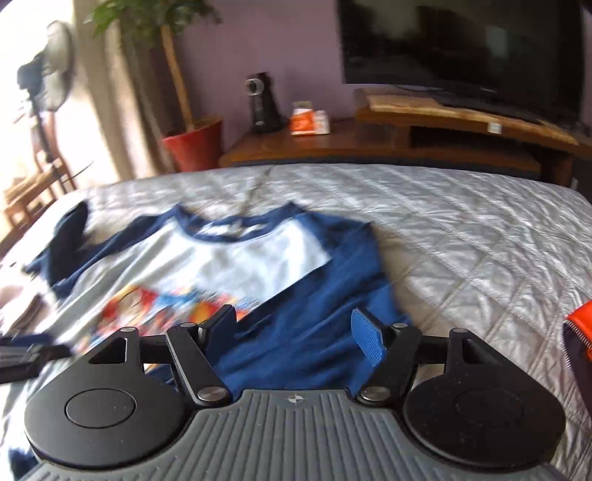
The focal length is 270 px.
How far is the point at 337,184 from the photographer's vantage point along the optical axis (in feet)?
1.173

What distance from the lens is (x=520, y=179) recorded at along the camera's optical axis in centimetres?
32.3

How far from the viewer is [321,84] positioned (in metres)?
1.017

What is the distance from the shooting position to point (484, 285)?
206 mm

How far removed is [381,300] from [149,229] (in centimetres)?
30.5

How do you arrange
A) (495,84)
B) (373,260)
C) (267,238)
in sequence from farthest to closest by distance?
(495,84) → (267,238) → (373,260)

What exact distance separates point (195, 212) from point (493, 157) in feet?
2.749

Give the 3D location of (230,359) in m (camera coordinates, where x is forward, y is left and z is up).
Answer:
(0.183, 0.046, -0.078)

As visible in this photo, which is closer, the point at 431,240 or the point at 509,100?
the point at 431,240

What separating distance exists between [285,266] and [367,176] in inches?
7.66

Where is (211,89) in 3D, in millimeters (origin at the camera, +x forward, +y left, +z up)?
(1057, 377, 717)

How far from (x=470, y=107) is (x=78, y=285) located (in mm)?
1023

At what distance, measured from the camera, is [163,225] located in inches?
13.43

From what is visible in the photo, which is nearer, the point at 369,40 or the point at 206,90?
the point at 369,40

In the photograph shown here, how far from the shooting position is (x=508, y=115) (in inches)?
24.12

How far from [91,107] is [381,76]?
1.113 m

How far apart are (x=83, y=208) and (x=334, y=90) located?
1040 mm

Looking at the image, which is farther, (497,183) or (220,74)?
(220,74)

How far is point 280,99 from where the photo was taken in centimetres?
108.1

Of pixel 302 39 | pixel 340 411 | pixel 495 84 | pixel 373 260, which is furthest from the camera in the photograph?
pixel 302 39

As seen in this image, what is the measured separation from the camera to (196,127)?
3.108ft

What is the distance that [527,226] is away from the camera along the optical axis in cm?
25.0

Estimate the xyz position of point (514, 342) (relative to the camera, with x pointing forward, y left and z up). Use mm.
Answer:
(159, -174, -73)
